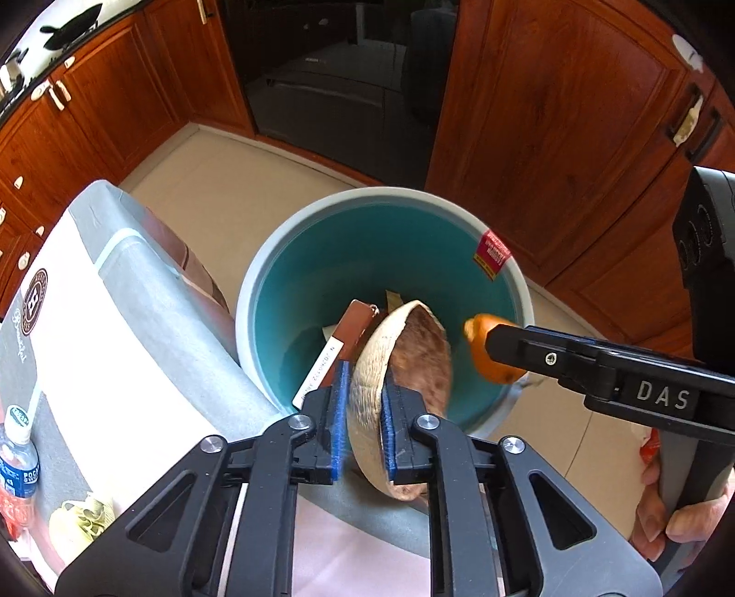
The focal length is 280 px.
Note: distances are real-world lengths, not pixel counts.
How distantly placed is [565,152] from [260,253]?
0.452 metres

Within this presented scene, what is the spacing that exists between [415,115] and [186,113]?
1031 millimetres

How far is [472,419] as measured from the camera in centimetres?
19.0

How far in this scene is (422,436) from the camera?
72mm

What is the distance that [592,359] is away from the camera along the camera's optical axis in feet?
0.250

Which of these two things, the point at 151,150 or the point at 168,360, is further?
the point at 151,150

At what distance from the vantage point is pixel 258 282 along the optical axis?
0.212 metres

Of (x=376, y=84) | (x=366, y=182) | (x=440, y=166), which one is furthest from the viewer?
(x=366, y=182)

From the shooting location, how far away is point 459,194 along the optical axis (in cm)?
54.4

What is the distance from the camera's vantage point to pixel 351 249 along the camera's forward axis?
11.90 inches

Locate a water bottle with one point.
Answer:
[19, 455]

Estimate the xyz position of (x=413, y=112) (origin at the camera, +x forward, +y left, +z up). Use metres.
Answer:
(0.436, -0.100, 0.343)

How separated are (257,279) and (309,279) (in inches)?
3.48

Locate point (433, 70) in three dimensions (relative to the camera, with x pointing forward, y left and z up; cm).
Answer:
(33.2, -12.0, 36.5)

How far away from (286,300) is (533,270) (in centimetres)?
57.8

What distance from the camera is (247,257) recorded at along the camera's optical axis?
0.730m

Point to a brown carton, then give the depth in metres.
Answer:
(354, 331), 0.218 metres

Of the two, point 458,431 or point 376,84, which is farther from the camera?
point 376,84

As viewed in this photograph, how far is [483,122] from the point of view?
365 millimetres
